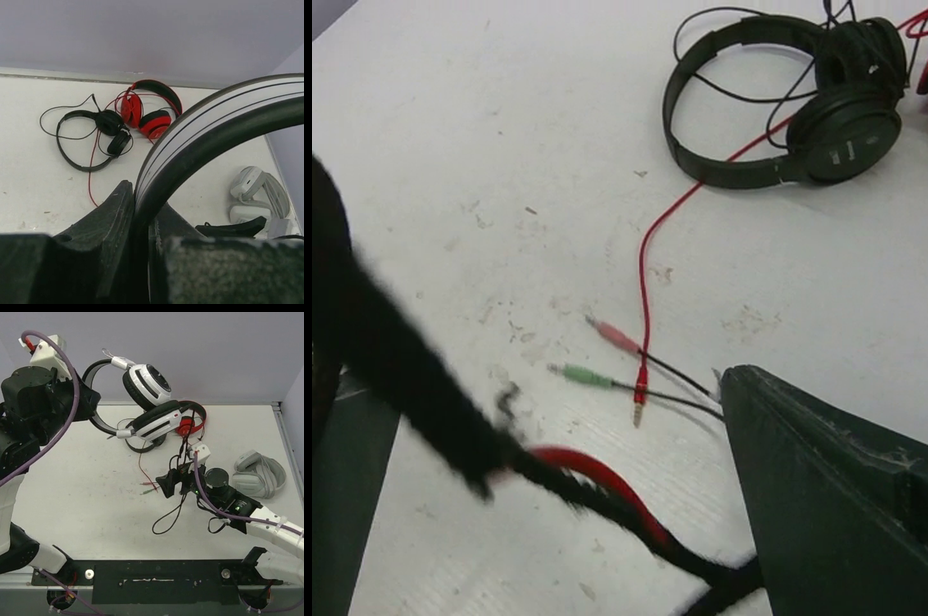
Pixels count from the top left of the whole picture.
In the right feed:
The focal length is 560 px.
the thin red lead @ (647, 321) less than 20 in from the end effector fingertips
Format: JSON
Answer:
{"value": true}
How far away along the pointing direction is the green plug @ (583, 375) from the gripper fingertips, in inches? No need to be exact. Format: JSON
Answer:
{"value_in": 5}
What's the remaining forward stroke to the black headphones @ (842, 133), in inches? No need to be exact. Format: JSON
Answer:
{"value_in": 9}
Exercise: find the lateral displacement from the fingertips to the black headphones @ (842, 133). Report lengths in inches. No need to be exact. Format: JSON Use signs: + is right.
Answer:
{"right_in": 7}
